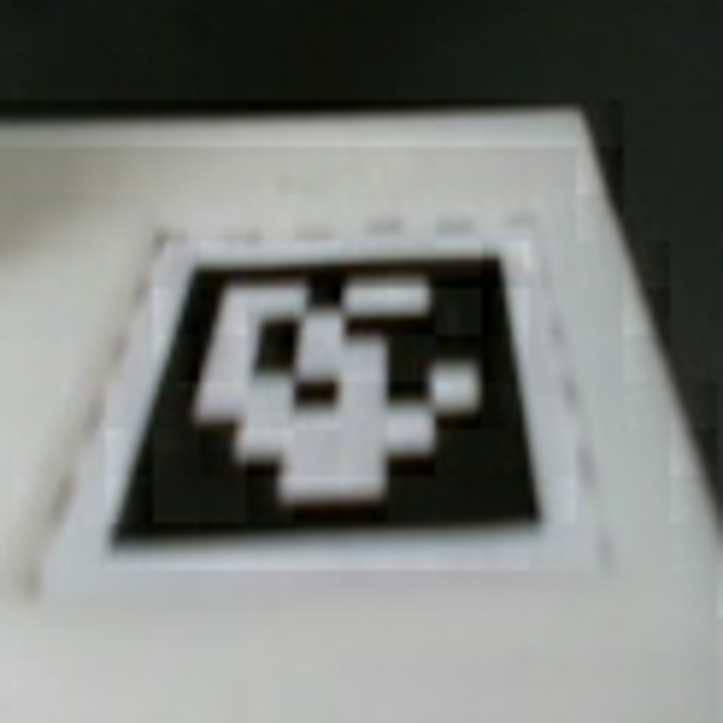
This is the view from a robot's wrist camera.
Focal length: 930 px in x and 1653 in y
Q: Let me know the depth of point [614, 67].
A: 119 millimeters
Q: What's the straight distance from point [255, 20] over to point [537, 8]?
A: 36 millimeters
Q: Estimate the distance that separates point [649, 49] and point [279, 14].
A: 48 millimeters
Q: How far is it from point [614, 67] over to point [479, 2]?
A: 18 millimeters
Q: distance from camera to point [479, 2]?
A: 118 millimeters
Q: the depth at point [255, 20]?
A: 120 millimeters
